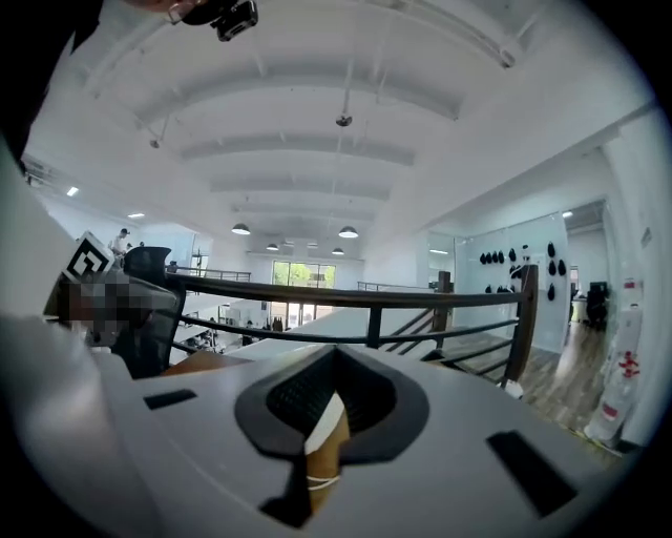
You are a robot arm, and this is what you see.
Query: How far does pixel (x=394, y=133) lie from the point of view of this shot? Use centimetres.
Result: 232.0
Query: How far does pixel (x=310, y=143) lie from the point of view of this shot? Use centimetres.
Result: 273.4
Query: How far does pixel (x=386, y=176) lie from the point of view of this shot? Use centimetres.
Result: 361.7
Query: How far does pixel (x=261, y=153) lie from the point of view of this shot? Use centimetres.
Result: 298.8
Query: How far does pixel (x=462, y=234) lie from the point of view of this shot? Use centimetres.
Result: 350.6
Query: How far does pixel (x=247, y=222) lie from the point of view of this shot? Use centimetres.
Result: 572.1
